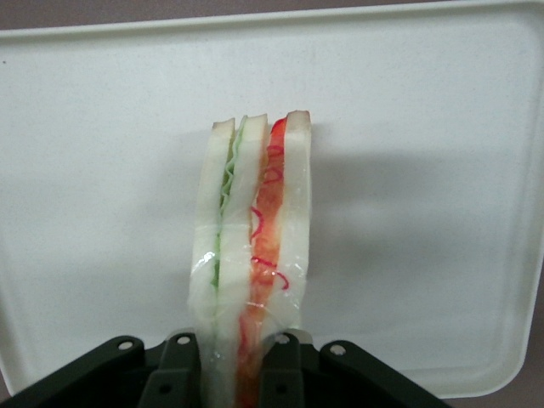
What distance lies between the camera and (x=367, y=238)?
22.1cm

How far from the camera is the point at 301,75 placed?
0.635 ft

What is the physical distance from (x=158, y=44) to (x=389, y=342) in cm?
25.3

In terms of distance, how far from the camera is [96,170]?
20.8cm

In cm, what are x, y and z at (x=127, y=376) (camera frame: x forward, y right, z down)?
(10.1, -4.5, 5.2)

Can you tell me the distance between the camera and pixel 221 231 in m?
0.125

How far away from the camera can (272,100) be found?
197 millimetres

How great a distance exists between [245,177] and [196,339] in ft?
0.215

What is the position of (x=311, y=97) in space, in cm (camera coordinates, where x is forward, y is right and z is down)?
(19.7, 2.2, -6.6)

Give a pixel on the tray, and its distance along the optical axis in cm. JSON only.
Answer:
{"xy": [102, 170], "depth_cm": 20.8}

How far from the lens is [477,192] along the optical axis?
0.699 feet

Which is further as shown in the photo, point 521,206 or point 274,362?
point 521,206

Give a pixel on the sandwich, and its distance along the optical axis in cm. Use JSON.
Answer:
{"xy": [252, 247], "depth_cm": 12.1}

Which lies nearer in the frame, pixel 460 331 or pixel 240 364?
pixel 240 364

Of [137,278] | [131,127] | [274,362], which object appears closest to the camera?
[274,362]

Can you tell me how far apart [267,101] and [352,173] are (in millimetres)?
69

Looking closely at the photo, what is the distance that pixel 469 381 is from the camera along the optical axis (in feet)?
0.826

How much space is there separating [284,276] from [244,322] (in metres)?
0.021

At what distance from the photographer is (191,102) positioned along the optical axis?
0.197 m
